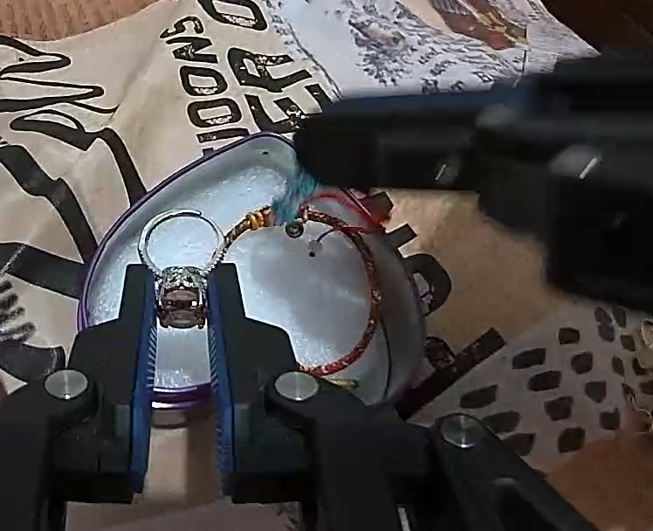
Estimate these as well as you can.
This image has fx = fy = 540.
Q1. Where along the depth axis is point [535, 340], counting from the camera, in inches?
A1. Roughly 6.6 inches.

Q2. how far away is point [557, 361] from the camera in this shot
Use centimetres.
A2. It's about 16.5 centimetres away.

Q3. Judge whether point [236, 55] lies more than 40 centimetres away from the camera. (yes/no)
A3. No

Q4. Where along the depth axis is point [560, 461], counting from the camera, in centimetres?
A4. It's about 14.7 centimetres away.

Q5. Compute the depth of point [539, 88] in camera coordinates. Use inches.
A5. About 4.7 inches from the camera.

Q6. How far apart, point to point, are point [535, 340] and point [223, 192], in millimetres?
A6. Looks like 117 millimetres.

